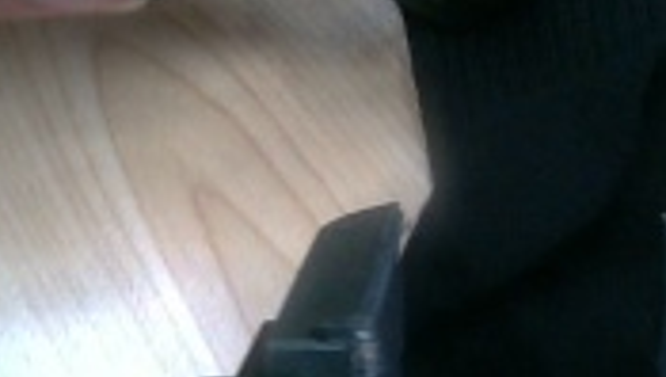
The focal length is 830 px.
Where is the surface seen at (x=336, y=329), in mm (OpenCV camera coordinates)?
(1, 12, 73)

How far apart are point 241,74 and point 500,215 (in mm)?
62

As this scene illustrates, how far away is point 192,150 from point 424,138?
1.66 inches

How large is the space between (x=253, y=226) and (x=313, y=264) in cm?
6.0

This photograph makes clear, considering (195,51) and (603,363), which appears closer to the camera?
(603,363)

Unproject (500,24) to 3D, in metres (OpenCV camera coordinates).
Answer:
(0.030, -0.029, 0.148)

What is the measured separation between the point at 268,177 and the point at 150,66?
0.03 m

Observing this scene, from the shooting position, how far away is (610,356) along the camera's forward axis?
109 mm

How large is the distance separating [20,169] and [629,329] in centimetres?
11.3

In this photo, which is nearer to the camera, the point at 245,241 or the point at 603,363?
the point at 603,363

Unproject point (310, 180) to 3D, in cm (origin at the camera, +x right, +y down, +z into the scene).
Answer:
(-0.3, -0.1, 14.9)

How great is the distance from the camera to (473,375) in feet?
0.37

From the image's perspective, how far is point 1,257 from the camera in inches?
6.08

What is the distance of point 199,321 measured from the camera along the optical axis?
142 millimetres

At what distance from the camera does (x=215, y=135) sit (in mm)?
156

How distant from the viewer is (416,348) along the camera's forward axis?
0.386ft

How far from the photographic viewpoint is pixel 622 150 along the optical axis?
0.405 feet

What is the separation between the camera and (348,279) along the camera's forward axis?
0.271 ft

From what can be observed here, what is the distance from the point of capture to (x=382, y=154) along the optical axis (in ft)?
0.49
